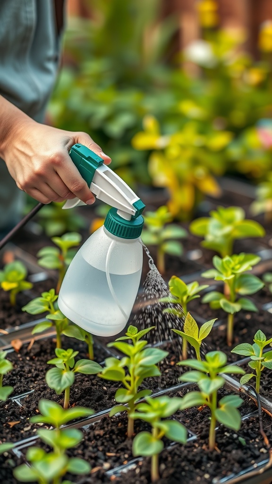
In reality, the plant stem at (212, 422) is 0.5 cm wide.
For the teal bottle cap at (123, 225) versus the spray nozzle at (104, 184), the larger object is the spray nozzle.
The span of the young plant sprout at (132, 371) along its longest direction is 10.8 cm.
